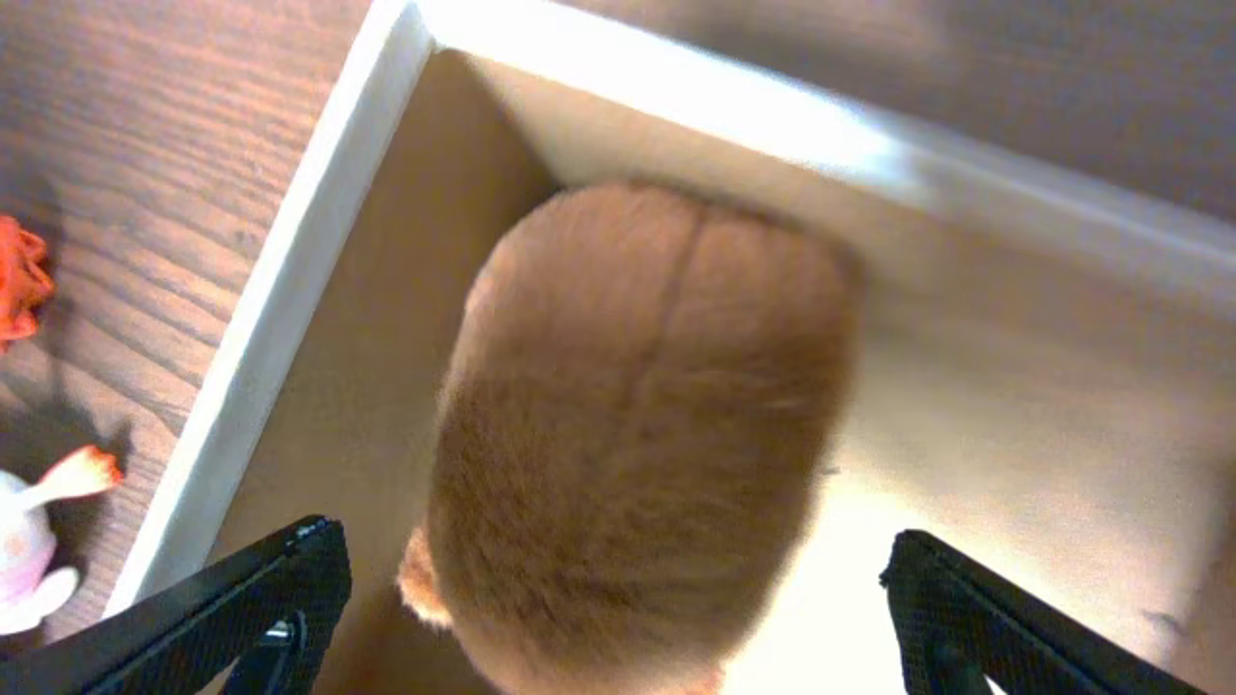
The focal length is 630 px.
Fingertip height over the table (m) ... 0.083
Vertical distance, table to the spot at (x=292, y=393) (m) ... 0.086
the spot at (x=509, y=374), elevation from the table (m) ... 0.072
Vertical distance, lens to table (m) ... 0.179
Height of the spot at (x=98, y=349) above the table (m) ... 0.000
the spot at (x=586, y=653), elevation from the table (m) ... 0.072
